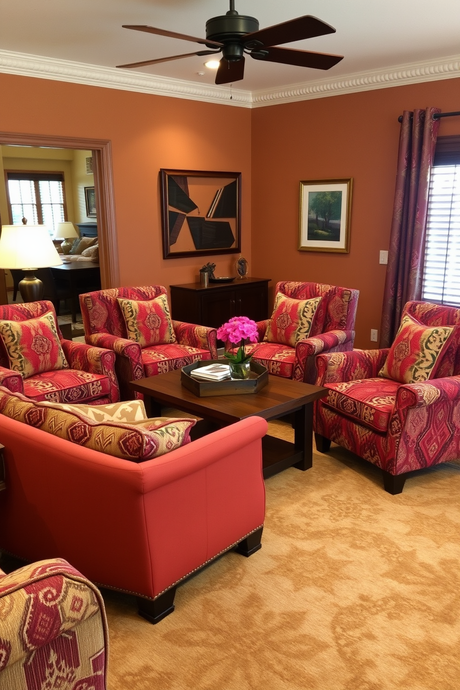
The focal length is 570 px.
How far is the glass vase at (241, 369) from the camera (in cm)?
346.1
